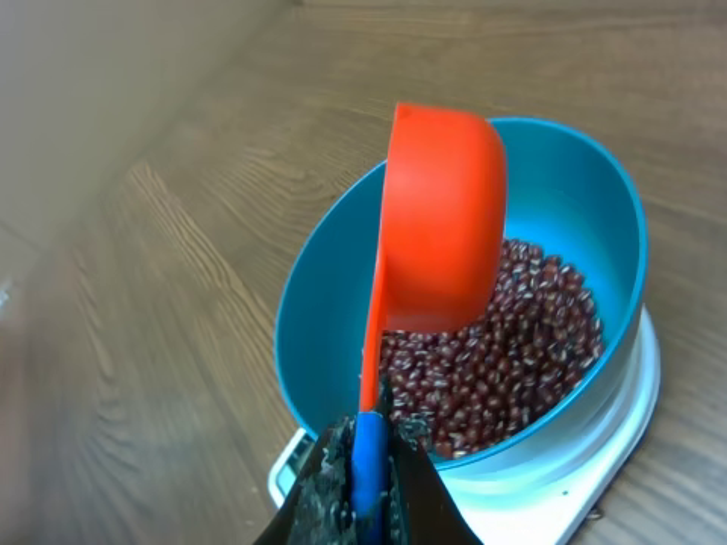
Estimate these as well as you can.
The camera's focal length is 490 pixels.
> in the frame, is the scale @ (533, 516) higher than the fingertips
no
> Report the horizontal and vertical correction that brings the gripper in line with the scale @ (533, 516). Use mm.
right 64, down 113
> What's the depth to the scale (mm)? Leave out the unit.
211
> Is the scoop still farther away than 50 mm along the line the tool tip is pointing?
no
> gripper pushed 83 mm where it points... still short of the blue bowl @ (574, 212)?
yes
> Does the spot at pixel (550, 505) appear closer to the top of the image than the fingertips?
no
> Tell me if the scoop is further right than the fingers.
yes
